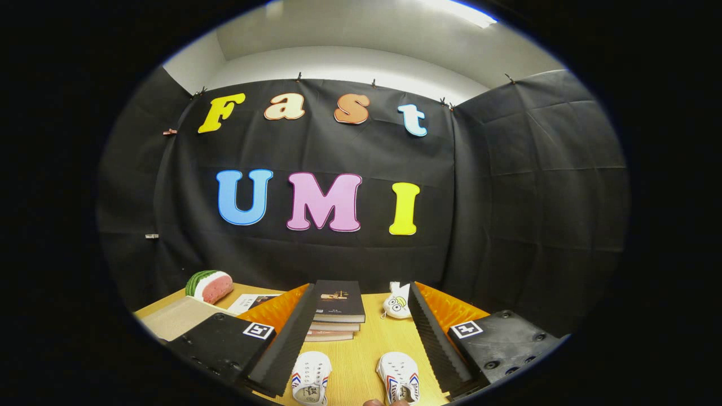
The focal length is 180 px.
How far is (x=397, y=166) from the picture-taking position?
3.323 feet

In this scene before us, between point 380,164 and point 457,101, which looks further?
point 457,101

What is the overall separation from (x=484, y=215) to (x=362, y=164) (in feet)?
2.476

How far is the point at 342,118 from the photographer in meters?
0.946

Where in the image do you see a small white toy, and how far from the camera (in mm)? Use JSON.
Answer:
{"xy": [398, 303], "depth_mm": 574}

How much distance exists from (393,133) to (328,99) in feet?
1.572

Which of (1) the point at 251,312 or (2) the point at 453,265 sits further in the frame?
(2) the point at 453,265

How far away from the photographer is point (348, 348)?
0.386 m

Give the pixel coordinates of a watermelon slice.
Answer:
[210, 285]

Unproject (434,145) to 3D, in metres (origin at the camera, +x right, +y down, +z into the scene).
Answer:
(0.438, -0.476, 1.070)

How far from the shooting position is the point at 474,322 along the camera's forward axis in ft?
0.218

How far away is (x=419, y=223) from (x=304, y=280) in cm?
74.4

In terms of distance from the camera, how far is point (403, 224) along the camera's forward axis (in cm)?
101.9

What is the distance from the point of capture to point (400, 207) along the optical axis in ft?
3.329

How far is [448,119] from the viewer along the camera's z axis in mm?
1109

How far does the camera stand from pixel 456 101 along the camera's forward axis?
1.149 meters

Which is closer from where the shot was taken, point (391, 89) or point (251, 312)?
point (251, 312)

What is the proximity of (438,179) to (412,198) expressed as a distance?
0.234 metres

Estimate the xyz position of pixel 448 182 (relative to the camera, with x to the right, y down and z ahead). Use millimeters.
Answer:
(518, -203, 1086)

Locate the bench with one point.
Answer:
[361, 349]
